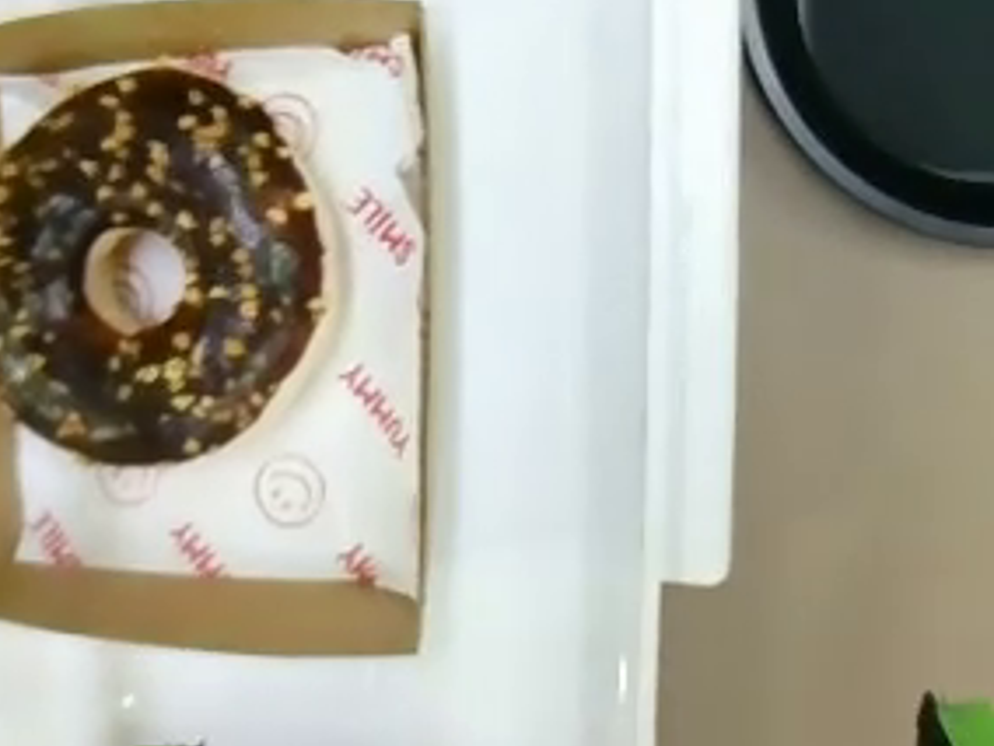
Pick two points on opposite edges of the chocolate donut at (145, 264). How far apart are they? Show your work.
Physical size ≈ 8.8 cm
Edges: (59, 102), (228, 440)
Size in the image = √((228 − 59)² + (440 − 102)²) = 378 px
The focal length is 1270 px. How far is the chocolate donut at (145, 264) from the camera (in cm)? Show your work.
Depth = focal length × physical size / size in the image = 1270 × 8.8 / 378 = 29.6 cm
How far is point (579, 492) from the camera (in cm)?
29.6
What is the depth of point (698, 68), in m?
0.26
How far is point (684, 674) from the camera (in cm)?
30.0
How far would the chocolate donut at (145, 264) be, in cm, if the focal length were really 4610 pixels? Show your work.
Depth = focal length × physical size / size in the image = 4610 × 8.8 / 378 = 107.3 cm
